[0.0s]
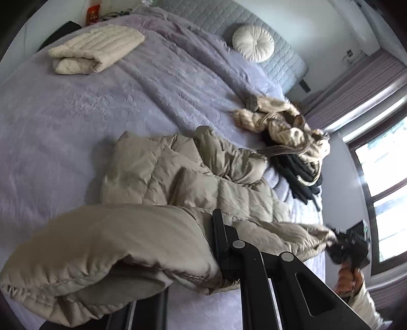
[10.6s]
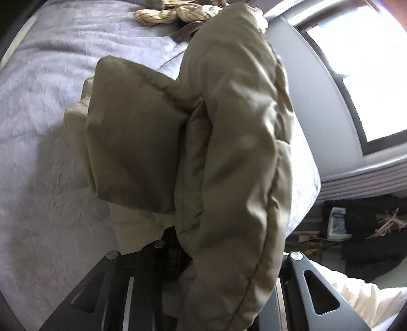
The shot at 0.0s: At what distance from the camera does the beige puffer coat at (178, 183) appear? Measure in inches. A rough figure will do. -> 13
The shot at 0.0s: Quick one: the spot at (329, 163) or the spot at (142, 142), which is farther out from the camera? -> spot at (329, 163)
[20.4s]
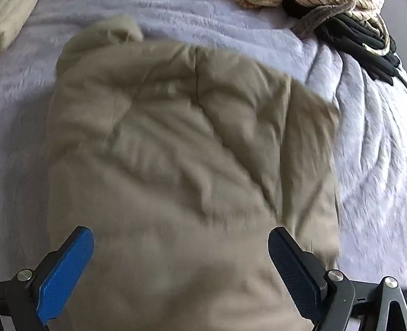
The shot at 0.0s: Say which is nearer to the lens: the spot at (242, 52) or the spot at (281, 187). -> spot at (281, 187)
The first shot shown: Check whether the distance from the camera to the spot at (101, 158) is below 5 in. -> no
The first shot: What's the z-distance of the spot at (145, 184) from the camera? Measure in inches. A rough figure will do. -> 11
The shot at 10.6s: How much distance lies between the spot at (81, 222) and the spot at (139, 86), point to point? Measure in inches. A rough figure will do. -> 9
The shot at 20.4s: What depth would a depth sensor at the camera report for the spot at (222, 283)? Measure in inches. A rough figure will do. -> 5
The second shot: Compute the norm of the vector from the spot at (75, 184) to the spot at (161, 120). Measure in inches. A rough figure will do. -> 8
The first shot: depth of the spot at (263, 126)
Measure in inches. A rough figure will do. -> 25
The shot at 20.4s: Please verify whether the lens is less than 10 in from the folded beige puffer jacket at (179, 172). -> yes
